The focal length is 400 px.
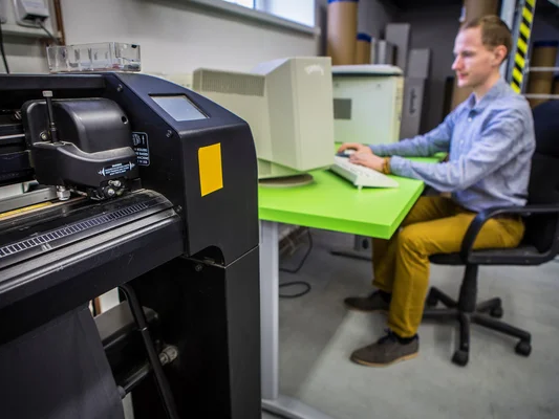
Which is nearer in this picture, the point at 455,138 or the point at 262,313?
the point at 262,313

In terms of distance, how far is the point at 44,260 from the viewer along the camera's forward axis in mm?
489

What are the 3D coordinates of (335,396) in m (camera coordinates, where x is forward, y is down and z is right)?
(1.50, 0.70, 0.21)

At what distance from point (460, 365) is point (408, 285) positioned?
1.39 ft

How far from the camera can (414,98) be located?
2980 millimetres

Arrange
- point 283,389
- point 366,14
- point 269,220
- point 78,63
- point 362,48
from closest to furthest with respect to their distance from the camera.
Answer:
point 78,63
point 269,220
point 283,389
point 362,48
point 366,14

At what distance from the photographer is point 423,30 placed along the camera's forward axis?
474cm

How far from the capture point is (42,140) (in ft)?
2.00

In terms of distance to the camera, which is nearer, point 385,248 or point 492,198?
point 492,198

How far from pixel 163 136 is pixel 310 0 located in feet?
7.72

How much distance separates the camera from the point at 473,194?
1.66 metres

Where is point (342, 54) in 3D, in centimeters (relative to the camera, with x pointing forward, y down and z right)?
(263, -101, 41)

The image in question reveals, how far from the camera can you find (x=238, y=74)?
4.00 feet

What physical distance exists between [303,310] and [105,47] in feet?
5.28

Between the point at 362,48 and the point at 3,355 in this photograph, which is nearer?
the point at 3,355

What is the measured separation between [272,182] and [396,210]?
46 centimetres

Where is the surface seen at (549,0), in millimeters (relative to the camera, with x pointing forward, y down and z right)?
(2570, -1337, 1722)

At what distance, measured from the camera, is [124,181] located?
0.68 meters

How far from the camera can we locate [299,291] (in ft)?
7.40

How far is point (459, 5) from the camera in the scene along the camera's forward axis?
4.36 meters

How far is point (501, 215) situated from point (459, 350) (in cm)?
59

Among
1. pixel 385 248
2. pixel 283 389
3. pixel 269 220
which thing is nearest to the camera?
pixel 269 220

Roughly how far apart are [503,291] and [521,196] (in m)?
0.81
